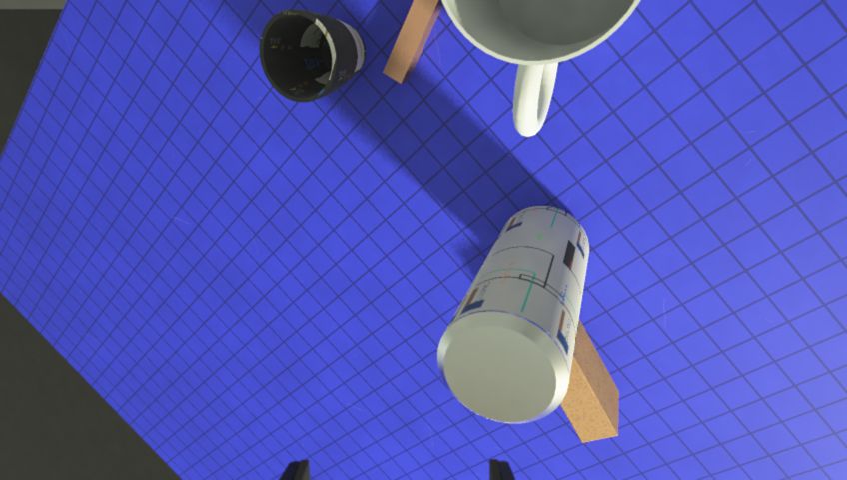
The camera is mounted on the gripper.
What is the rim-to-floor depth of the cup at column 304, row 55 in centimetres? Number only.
4.8

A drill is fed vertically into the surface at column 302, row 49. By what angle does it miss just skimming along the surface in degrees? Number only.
11

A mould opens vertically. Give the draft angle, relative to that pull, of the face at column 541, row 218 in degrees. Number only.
0

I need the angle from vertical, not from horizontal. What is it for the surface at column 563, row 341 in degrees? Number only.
0

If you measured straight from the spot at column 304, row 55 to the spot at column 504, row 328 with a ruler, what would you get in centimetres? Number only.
20.7

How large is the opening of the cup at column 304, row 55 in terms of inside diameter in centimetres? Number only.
4.1

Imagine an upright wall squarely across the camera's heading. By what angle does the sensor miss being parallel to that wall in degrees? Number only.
60

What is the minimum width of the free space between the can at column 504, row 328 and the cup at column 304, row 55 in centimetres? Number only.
12.0

